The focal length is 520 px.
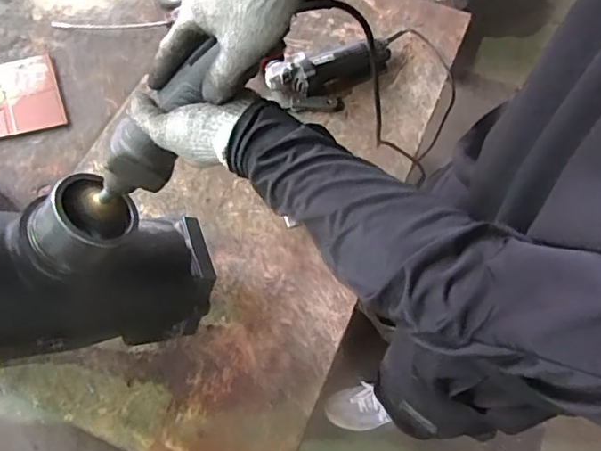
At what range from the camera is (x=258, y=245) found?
36.25 inches

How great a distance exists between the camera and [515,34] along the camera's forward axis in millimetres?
1847

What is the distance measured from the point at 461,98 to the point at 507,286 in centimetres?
150.3

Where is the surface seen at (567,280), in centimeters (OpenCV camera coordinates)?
(13.1, 2.7, 24.9)

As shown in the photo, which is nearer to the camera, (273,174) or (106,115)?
(273,174)

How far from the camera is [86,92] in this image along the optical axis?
1044 mm

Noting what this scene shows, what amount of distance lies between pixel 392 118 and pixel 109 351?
67.6 centimetres

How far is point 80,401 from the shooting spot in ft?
2.629

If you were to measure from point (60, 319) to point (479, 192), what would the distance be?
503 mm

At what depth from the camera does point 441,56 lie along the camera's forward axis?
1.109 m

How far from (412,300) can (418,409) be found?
20.79 inches

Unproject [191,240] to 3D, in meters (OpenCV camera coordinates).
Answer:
(-0.159, 0.021, 0.765)

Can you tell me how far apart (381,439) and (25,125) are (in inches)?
41.37

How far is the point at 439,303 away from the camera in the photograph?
33.0 centimetres

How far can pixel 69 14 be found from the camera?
113.7 cm

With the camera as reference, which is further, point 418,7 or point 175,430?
point 418,7

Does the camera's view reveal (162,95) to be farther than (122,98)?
No

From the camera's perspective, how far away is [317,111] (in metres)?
1.036

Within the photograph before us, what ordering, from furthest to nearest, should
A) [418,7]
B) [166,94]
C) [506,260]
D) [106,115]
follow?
[418,7], [106,115], [166,94], [506,260]

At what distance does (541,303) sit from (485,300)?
1.82 inches

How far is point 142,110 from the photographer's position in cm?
45.7

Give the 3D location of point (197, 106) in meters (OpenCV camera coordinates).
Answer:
(-0.088, -0.101, 0.441)

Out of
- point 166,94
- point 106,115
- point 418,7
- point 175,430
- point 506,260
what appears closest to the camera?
point 506,260
